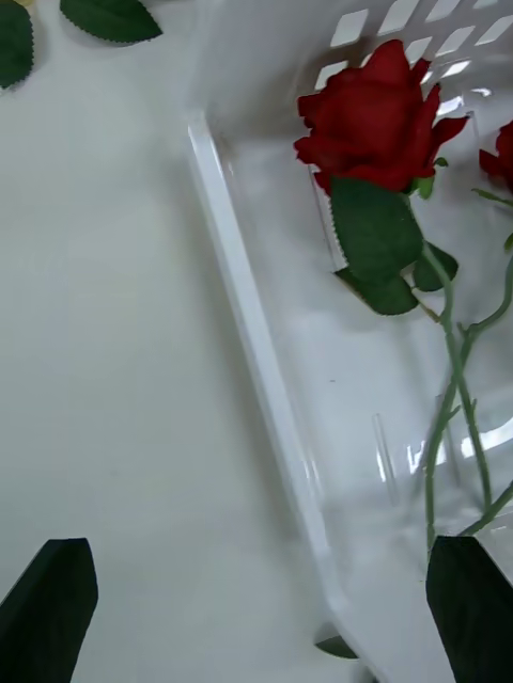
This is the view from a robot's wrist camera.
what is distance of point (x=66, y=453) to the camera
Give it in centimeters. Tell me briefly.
The depth of point (x=66, y=453) is 29.1 cm.
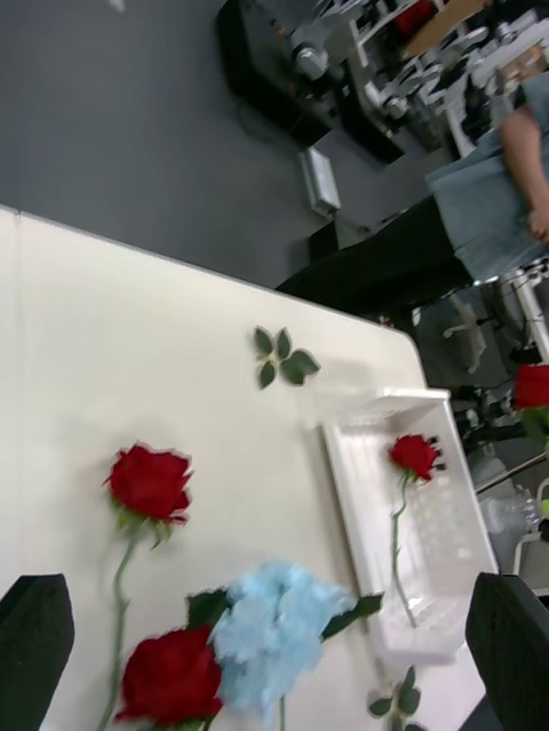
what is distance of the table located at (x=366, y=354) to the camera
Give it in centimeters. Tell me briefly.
The depth of the table located at (x=366, y=354) is 90.2 cm.
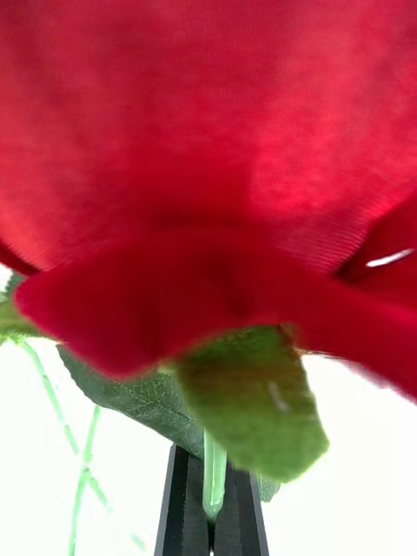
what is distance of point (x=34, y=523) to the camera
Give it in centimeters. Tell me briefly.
The depth of point (x=34, y=523) is 20.9 cm.
